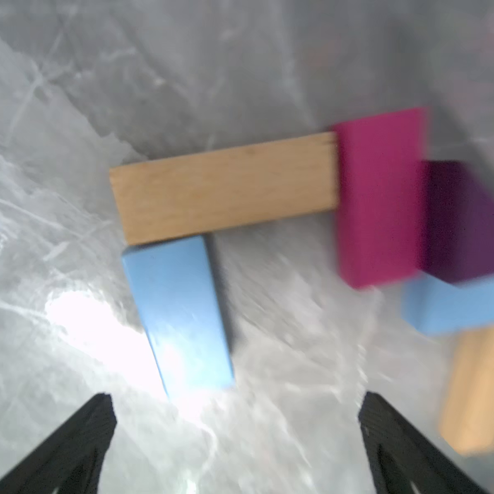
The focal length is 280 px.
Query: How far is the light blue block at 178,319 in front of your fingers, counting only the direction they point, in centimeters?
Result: 2.1cm
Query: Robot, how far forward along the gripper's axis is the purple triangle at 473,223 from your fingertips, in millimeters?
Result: 29mm
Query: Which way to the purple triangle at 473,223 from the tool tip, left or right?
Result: right
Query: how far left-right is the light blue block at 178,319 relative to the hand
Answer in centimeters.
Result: 2.6cm to the left
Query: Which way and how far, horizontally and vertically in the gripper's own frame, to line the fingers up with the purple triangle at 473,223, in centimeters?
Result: 8.0cm to the right / 5.2cm up
